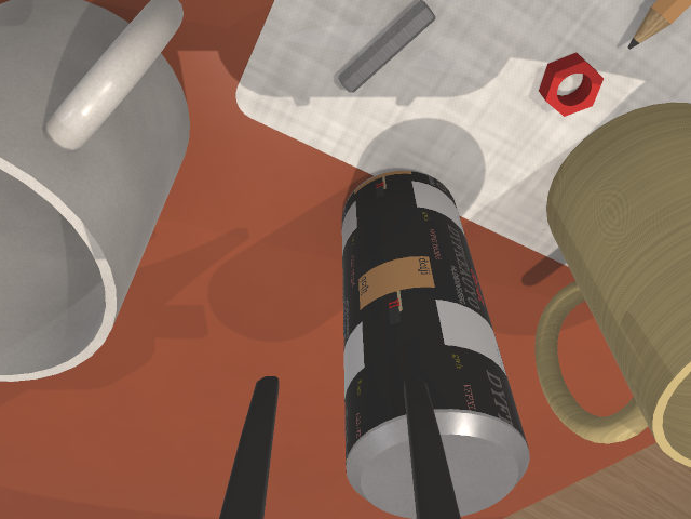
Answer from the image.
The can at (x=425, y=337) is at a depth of 17.1 cm.
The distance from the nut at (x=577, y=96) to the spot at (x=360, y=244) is 10.5 cm.
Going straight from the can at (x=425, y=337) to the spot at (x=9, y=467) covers 36.3 cm.
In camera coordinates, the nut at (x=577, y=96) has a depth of 22.8 cm.
